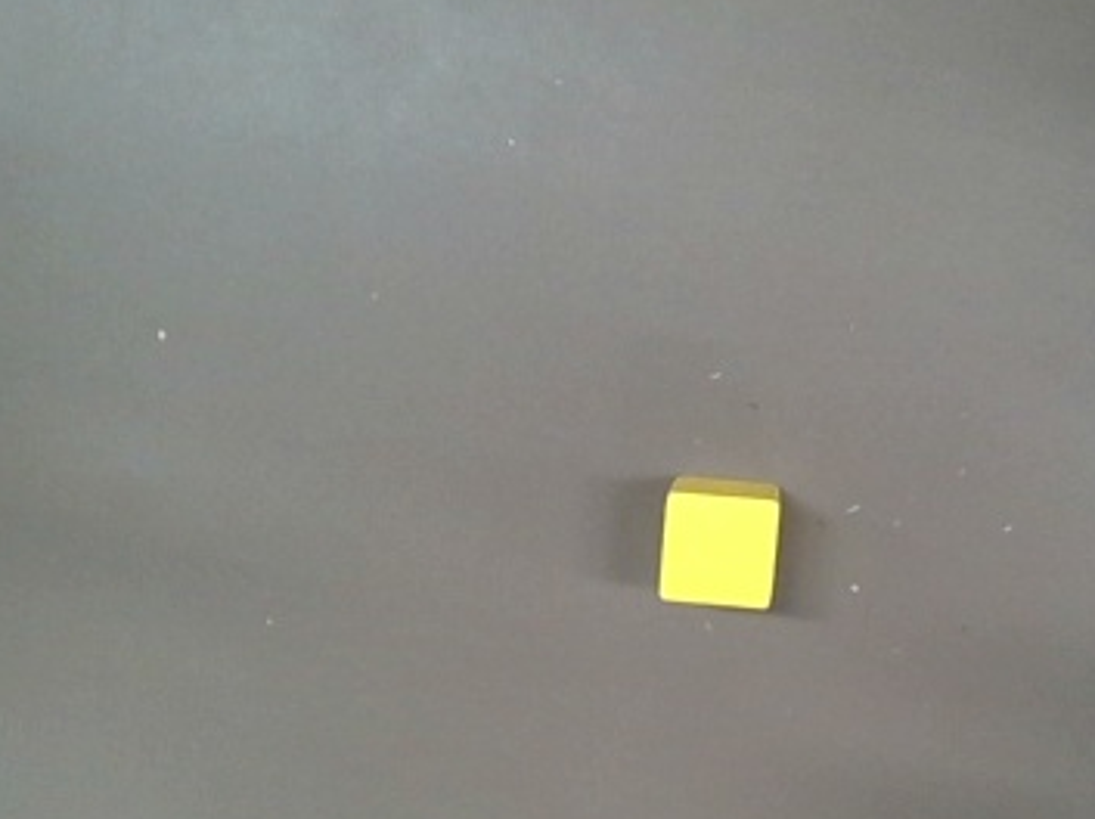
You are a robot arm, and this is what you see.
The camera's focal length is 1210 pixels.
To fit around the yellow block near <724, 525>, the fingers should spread 5 cm.
